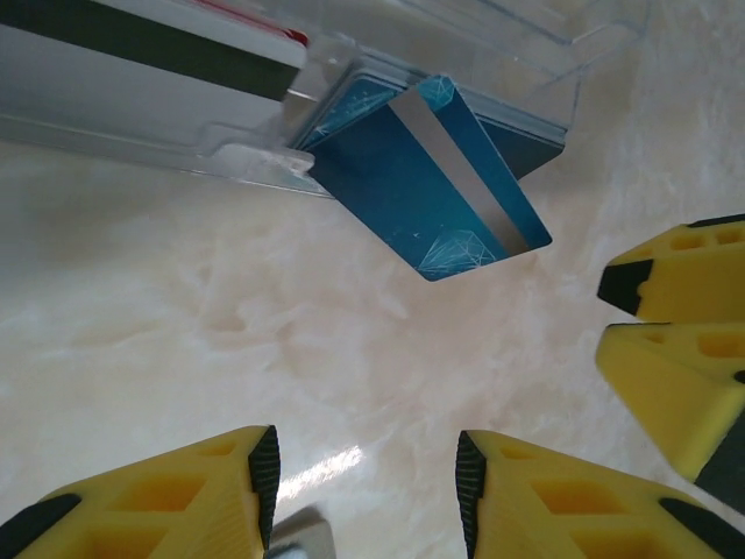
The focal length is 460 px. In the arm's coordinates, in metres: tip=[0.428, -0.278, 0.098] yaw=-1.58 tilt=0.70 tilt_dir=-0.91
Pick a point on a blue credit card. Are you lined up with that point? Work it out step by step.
Blue credit card: pixel (414, 165)
Going straight down, the gripper lands at: (243, 372)
Offset right in the picture ≈ 0.040 m
Offset up in the picture ≈ 0.068 m
Picture right, in the arm's axes = (cos(yaw), sin(yaw)) = (cos(-1.58), sin(-1.58)) = (-0.009, -1.000)
Picture up, in the arm's axes = (-sin(yaw), cos(yaw)) = (1.000, -0.009)
Move = offset right × picture right + offset up × picture up = 0.040 × (-0.009, -1.000) + 0.068 × (1.000, -0.009) = (0.068, -0.041) m
New position = tip + move = (0.428, -0.278) + (0.068, -0.041) = (0.496, -0.319) m
Distance to move = √(0.068² + (-0.041)²) = 0.079 m
Lined up (within 0.02 m)? 0.079 ≥ 0.02, so no
